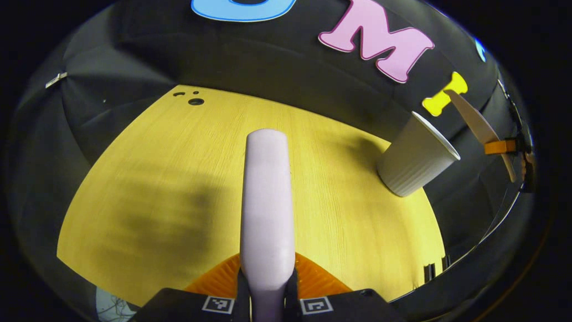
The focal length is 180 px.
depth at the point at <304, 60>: 48.5 cm.
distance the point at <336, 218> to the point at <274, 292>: 31.0 cm.
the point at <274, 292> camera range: 7.9 cm.
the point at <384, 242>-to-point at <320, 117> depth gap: 33.8 cm.
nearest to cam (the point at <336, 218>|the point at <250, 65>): The point at <336, 218>.
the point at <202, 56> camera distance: 45.7 cm.
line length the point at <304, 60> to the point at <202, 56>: 34.1 cm.
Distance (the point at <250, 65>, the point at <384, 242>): 71.0 cm.
